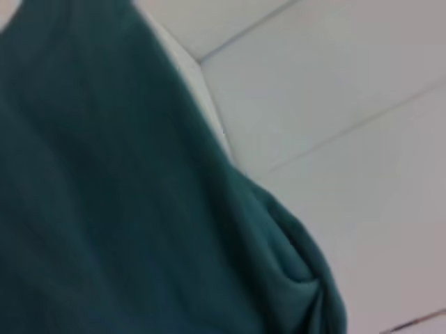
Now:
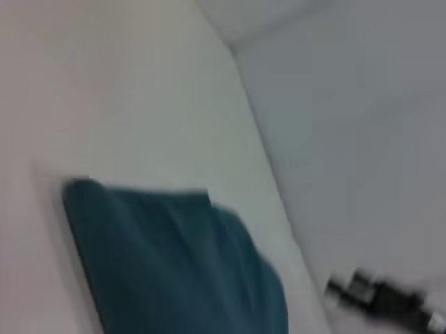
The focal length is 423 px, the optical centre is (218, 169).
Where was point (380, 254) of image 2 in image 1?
[360, 266]
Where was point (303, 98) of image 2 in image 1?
[267, 96]
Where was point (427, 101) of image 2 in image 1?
[399, 90]
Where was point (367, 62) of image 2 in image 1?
[331, 51]
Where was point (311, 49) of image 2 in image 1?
[272, 41]
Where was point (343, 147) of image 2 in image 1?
[312, 148]
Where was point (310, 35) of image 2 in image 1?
[269, 27]
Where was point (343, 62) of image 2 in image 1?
[306, 53]
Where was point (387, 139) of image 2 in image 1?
[358, 136]
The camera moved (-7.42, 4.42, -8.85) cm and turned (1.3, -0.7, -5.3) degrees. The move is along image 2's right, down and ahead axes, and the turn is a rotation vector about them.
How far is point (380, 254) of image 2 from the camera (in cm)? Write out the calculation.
In image 1: (360, 266)
Lens distortion: small
Corrected for the turn = (360, 266) rotated by (-1.3, 0.7, 5.3) degrees = (356, 290)
Parallax in y = 290 - 254 = 36 px
Pixels from centre = 290 - 169 = 121 px
Depth = (focal length × move down - pixels from centre × move ahead) / parallax = (423 × 4.42 - 121 × (-8.85)) / 36 = (1869.66 - (-1070.85)) / 36 = 2940.51 / 36 = 81.7 cm
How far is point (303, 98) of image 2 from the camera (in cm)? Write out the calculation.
In image 1: (267, 96)
Lens distortion: small
Corrected for the turn = (267, 96) rotated by (-1.3, 0.7, 5.3) degrees = (278, 111)
Parallax in x = 278 - 303 = -25 px
Pixels from centre = 278 - 218 = 60 px
Depth = (focal length × move right - pixels from centre × move ahead) / parallax = (423 × (-7.42) - 60 × (-8.85)) / (-25) = (-3138.66 - (-531)) / (-25) = -2607.66 / (-25) = 104.3 cm
